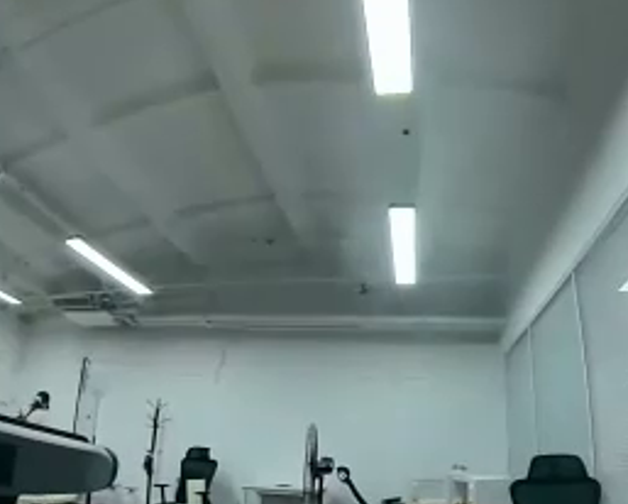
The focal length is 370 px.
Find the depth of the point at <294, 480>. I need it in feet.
Maybe 12.4ft.

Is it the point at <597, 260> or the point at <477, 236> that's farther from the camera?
The point at <477, 236>, it's more distant.

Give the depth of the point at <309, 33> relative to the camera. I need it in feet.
That's 8.4ft.

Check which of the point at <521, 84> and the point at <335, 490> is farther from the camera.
The point at <335, 490> is farther.

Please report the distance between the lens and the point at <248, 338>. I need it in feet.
It's roughly 16.4ft from the lens.

